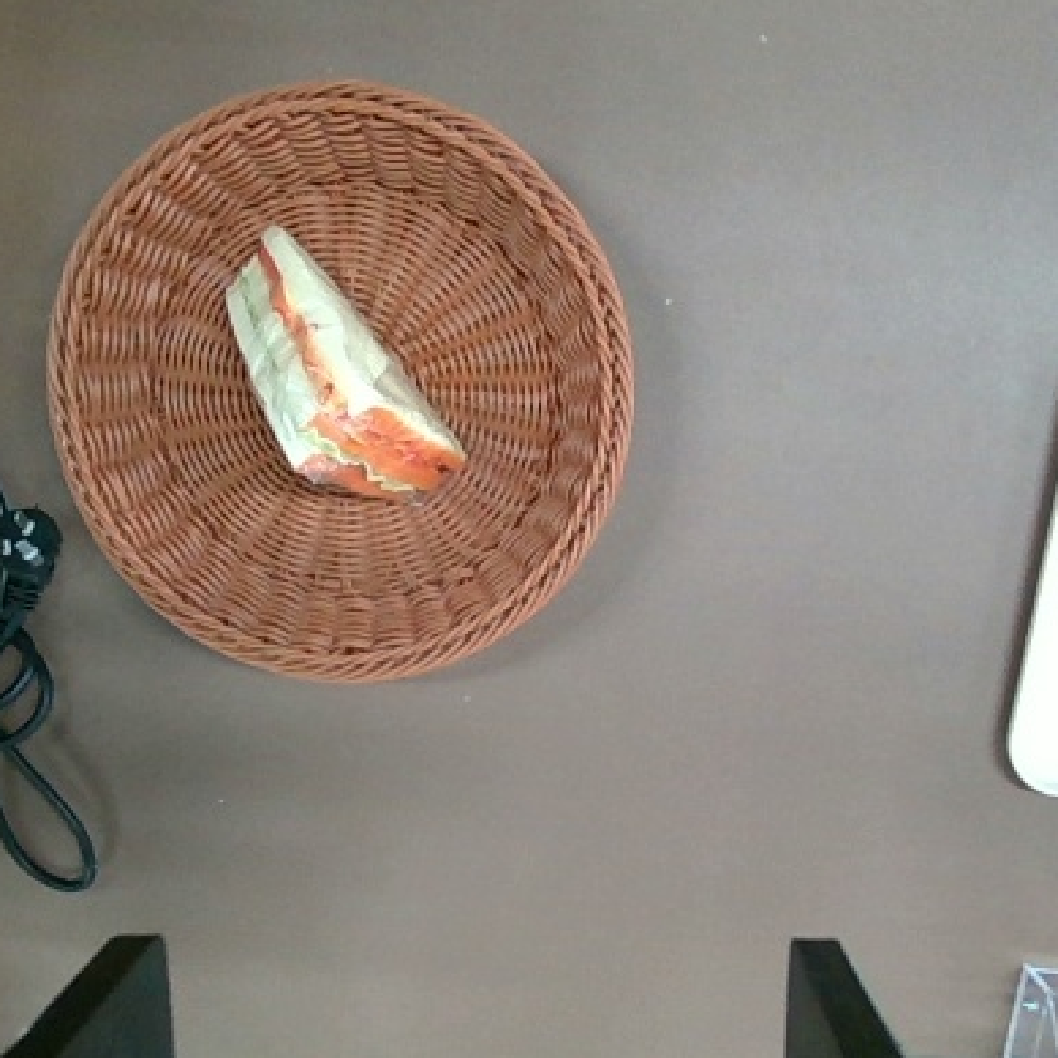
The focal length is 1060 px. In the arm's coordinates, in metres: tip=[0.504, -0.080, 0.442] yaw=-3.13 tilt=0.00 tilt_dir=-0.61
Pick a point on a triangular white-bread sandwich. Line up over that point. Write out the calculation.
Triangular white-bread sandwich: at (349, 414)
Where the gripper would land: (539, 597)
Offset right in the image ≈ -0.080 m
Offset up in the image ≈ 0.092 m
Image right, in the arm's axes = (cos(yaw), sin(yaw)) = (cos(-3.13), sin(-3.13)) = (-1.000, -0.012)
Image up, in the arm's axes = (-sin(yaw), cos(yaw)) = (0.012, -1.000)
Move = offset right × image right + offset up × image up = -0.080 × (-1.000, -0.012) + 0.092 × (0.012, -1.000) = (0.081, -0.091) m
Goal = tip + move = (0.504, -0.080) + (0.081, -0.091) = (0.585, -0.171) m
Distance to move = √(0.081² + (-0.091)²) = 0.122 m
Already lined up (within 0.02 m)? 0.122 ≥ 0.02, so no
